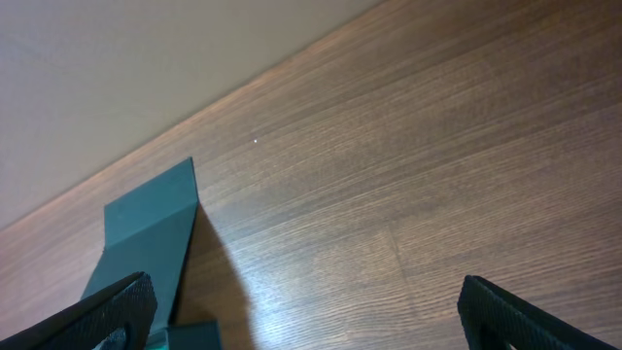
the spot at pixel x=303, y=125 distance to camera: 43 centimeters
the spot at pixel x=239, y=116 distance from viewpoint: 48 centimeters
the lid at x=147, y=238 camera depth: 47 centimeters
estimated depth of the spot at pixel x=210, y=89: 49 centimeters
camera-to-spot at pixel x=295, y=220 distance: 39 centimeters
